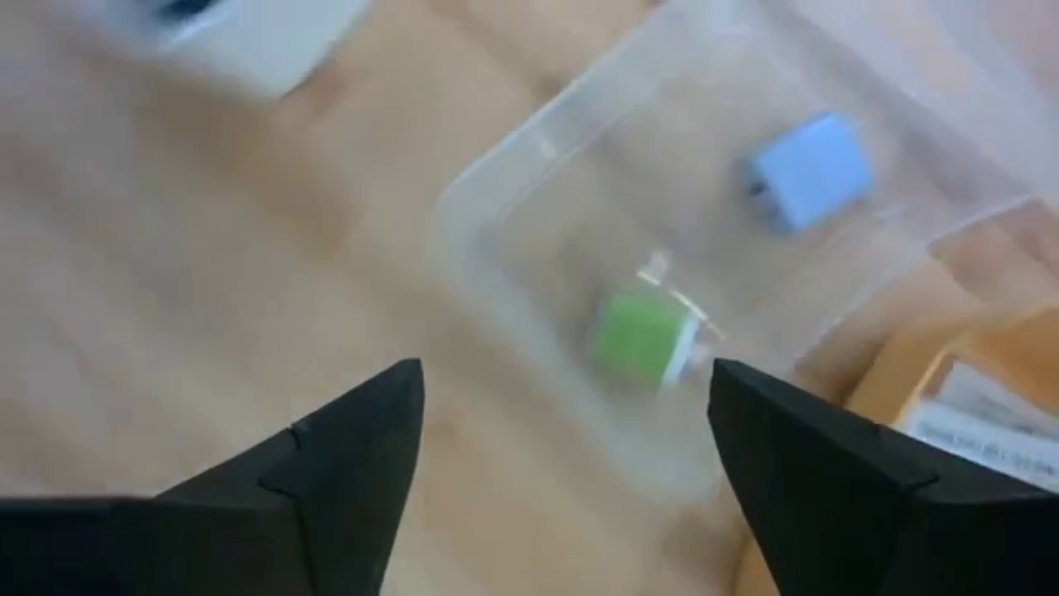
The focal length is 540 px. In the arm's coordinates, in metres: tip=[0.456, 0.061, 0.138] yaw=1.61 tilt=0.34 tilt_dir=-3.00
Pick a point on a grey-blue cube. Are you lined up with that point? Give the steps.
Grey-blue cube: pixel (813, 166)
Spot straight below the gripper: (560, 332)
Offset right in the picture: about 0.111 m
Offset up in the picture: about 0.076 m
Picture right, in the arm's axes = (cos(yaw), sin(yaw)) = (cos(1.61), sin(1.61)) = (-0.039, 0.999)
Picture up, in the arm's axes = (-sin(yaw), cos(yaw)) = (-0.999, -0.039)
Move = offset right * picture right + offset up * picture up = 0.111 * (-0.039, 0.999) + 0.076 * (-0.999, -0.039) = (-0.080, 0.108) m
New position = tip + move = (0.456, 0.061) + (-0.080, 0.108) = (0.376, 0.169) m
Distance to move = sqrt((-0.080)^2 + 0.108^2) = 0.134 m
Lined up (within 0.02 m)? 0.134 >= 0.02, so no
